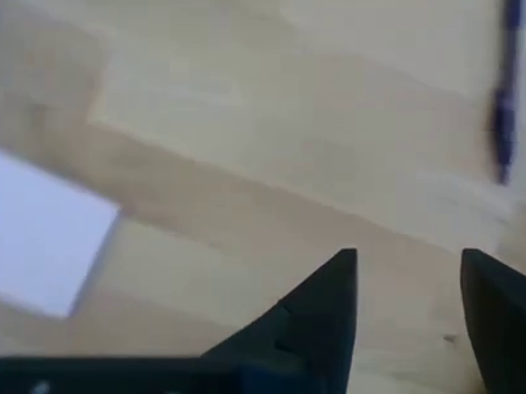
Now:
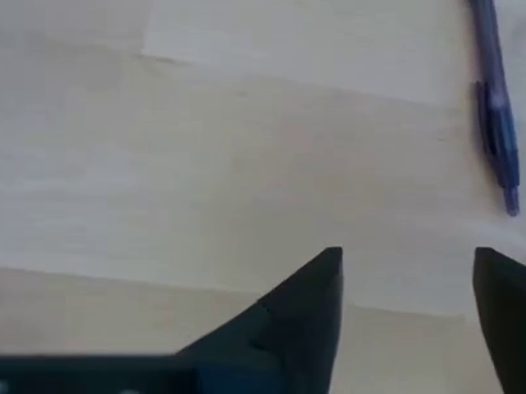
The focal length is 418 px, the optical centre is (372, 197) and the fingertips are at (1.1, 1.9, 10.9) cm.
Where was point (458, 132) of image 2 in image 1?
[474, 120]
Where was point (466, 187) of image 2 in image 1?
[470, 160]
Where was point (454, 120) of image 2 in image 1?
[474, 111]
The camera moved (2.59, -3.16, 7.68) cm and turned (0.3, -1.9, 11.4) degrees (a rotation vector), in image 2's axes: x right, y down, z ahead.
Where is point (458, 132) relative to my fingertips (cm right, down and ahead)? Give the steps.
In image 1: (474, 120)
Lens distortion: small
Without the rotation = (474, 120) rotated by (-0.3, 1.9, -11.4) degrees = (471, 101)
Shift in y = 101 - 132 = -31 px
Pixels from centre = 101 - 197 = -96 px
Depth = (focal length × move down - pixels from centre × move ahead) / shift = (418 × (-3.16) - (-96) × 7.68) / (-31) = (-1320.88 - (-737.28)) / (-31) = -583.6 / (-31) = 18.8 cm
Right of the camera = (x - centre x) × depth / focal length = (458 - 372) × 18.8 / 418 = 3.9 cm
Down from the camera = (y - centre y) × depth / focal length = (132 - 197) × 18.8 / 418 = -2.9 cm
From the fingertips = (right, down, depth) - fingertips = (3.9, -2.9, 18.8) - (1.1, 1.9, 10.9) = (2.8, -4.8, 7.9) cm
Between the fingers? no
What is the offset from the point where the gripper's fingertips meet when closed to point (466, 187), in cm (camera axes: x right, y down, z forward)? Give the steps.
In image 1: (470, 160)
Lens distortion: small
Without the rotation = (470, 160) rotated by (-0.3, 1.9, -11.4) degrees = (475, 142)
Shift in y = 142 - 187 = -45 px
Pixels from centre = 142 - 197 = -55 px
Depth = (focal length × move down - pixels from centre × move ahead) / shift = (418 × (-3.16) - (-55) × 7.68) / (-45) = (-1320.88 - (-422.4)) / (-45) = -898.48 / (-45) = 20.0 cm
Right of the camera = (x - centre x) × depth / focal length = (466 - 372) × 20.0 / 418 = 4.5 cm
Down from the camera = (y - centre y) × depth / focal length = (187 - 197) × 20.0 / 418 = -0.5 cm
From the fingertips = (right, down, depth) - fingertips = (4.5, -0.5, 20.0) - (1.1, 1.9, 10.9) = (3.4, -2.4, 9.1) cm
Between the fingers? no
